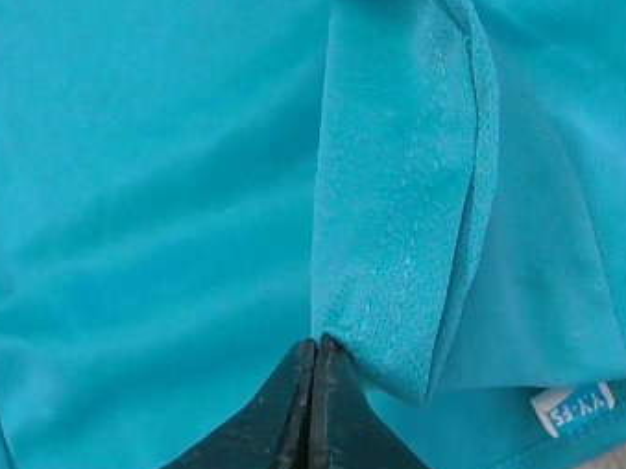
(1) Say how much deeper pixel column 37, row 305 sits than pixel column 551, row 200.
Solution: ~5.8 cm
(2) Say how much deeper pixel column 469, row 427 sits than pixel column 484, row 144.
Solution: ~10.3 cm
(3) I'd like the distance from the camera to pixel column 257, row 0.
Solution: ~26.0 cm
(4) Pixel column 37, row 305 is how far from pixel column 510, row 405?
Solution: ~17.7 cm
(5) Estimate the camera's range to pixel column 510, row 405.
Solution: ~24.7 cm
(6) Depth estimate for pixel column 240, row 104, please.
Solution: ~26.1 cm
